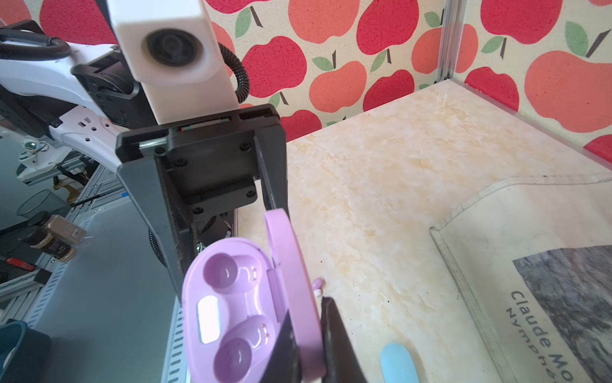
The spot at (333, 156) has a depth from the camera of 24.3 in.
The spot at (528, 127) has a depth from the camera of 20.1 in.
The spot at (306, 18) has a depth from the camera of 22.1 in.
